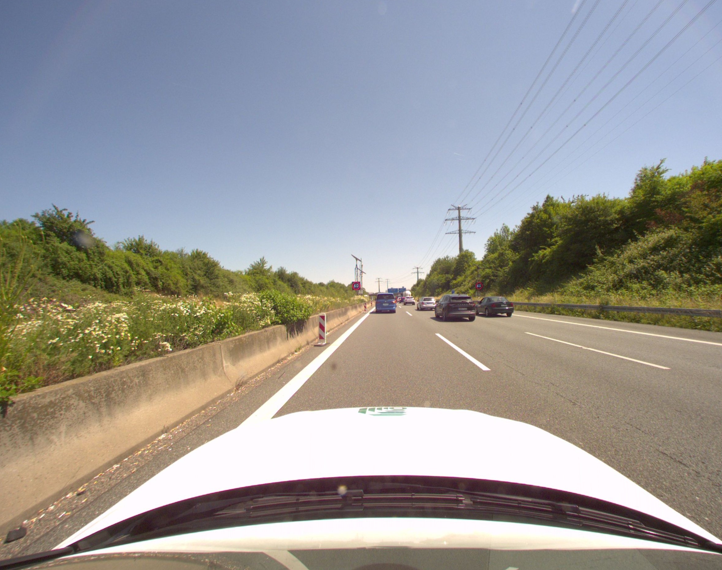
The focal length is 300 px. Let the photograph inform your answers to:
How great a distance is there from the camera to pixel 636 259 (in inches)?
814

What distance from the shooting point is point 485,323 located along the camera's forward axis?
15065 millimetres

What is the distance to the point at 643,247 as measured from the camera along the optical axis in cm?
2074

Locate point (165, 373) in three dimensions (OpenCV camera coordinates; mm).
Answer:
(-2380, 1076, 3786)

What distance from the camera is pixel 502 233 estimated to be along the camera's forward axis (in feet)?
202

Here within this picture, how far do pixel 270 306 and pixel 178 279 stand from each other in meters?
37.4

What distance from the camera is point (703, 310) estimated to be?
10827 mm

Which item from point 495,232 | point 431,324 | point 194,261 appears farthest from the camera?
point 495,232

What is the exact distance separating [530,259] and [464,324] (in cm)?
2792

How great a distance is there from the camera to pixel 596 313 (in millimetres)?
17163

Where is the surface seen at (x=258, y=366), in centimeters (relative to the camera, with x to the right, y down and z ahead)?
(-204, 161, 608)

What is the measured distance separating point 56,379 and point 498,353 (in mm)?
7770

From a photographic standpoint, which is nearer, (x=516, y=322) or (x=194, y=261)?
(x=516, y=322)

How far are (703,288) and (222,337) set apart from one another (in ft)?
67.0

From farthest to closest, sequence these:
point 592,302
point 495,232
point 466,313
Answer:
1. point 495,232
2. point 592,302
3. point 466,313

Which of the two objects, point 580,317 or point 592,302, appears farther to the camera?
point 592,302

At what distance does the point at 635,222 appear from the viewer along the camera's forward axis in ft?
87.7

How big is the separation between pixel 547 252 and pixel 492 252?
2889 cm

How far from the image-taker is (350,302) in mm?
24563

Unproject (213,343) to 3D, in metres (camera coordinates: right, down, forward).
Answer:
(-2.35, 0.94, 4.92)

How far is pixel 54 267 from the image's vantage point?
90.8 ft

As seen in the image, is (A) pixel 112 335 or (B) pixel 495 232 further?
(B) pixel 495 232

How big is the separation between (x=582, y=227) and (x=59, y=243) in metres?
49.0
